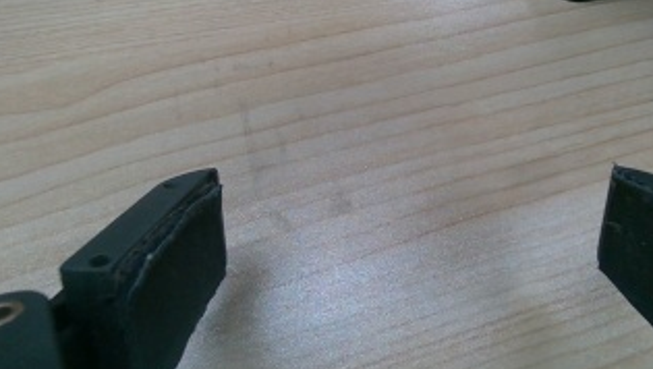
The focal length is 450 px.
The additional distance from the camera to the point at 479,81, beyond the point at 415,256, is 25 millimetres.
The range from the camera to the point at 469,154 is 131 millimetres.
The distance separating the point at 98,264 and the point at 127,355 is roughly 13 millimetres.
Measured from the camera, the point at 316,274 is 117 millimetres away.
